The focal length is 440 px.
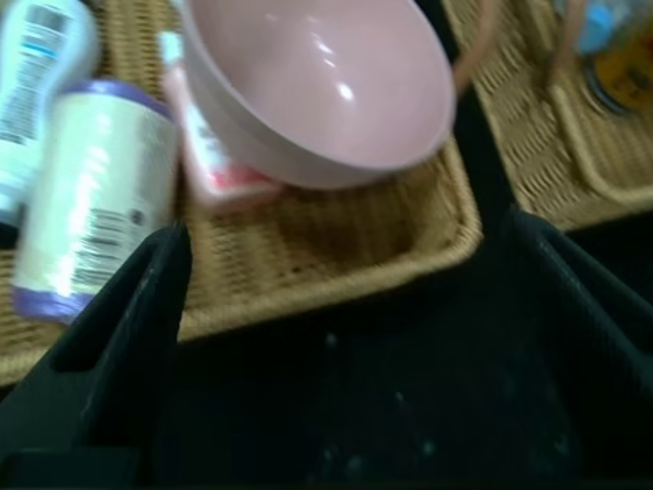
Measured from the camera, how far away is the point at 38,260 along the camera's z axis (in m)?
0.185

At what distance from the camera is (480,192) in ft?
1.117

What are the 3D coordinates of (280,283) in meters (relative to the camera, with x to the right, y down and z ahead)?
(-0.028, 0.024, 0.271)

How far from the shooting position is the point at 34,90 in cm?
22.1

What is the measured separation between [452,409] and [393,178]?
6.22 inches

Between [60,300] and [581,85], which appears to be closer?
[60,300]

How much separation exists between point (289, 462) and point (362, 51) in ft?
0.790

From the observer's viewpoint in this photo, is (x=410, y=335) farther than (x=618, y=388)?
Yes

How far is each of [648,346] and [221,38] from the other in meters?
0.218

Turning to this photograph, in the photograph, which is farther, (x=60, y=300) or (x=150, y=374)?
(x=60, y=300)

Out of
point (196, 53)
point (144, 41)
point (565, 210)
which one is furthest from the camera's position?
point (565, 210)

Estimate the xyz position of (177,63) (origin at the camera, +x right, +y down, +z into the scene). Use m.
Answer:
(-0.089, -0.108, 0.257)

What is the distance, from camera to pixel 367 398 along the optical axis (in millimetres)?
274

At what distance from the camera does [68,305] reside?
0.181 meters

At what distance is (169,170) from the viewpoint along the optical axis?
0.744ft

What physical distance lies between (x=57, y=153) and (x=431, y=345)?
244mm

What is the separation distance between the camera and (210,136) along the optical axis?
244 millimetres

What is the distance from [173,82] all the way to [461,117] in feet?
0.728

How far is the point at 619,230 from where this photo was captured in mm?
367

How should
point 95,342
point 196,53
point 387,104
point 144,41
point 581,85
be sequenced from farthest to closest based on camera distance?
point 581,85, point 144,41, point 387,104, point 196,53, point 95,342

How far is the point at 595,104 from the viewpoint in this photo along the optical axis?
0.387m

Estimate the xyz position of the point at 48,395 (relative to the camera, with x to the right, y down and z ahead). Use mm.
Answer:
(-43, 23, 66)

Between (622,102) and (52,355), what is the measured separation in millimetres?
443
